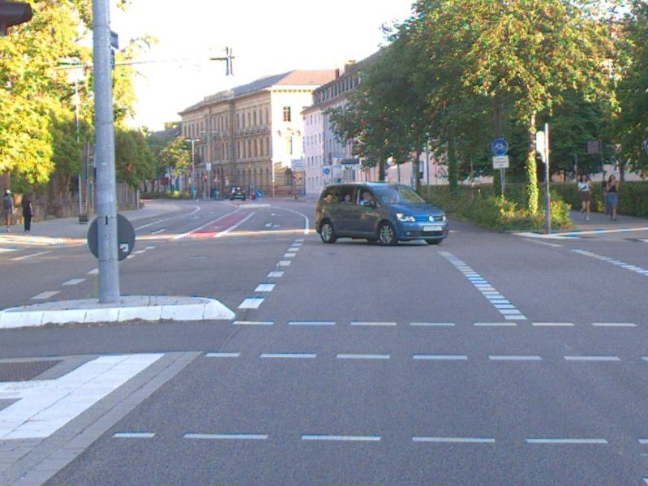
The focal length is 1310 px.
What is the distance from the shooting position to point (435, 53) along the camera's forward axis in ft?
141

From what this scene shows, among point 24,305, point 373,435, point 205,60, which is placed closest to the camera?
point 373,435

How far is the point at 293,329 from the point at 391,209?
1984cm

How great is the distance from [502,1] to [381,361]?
3245 centimetres

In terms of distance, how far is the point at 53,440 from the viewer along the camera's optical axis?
808 centimetres

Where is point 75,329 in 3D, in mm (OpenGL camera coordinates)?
(-2806, -934, -15136)

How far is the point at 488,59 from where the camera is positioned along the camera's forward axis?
4127 cm

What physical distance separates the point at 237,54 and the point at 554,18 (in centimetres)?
1066

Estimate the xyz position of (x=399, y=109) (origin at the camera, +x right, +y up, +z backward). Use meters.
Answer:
(4.11, 6.90, -71.19)

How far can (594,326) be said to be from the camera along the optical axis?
14531 millimetres

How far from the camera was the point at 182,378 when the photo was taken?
1064cm

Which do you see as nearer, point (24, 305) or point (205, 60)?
point (24, 305)

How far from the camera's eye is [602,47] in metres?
42.5

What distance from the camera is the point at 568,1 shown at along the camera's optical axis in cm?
4392

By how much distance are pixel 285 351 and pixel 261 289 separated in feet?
25.3

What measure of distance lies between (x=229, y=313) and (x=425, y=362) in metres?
4.30

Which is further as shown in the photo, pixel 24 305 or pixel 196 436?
pixel 24 305

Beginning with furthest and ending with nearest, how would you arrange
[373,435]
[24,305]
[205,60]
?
[205,60] → [24,305] → [373,435]

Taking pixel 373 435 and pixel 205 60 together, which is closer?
pixel 373 435

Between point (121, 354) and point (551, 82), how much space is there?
106 ft

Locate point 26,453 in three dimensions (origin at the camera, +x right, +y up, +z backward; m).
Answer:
(-1.70, -1.14, -7.70)

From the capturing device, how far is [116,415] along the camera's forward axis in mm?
9043

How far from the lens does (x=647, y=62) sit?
2059 inches
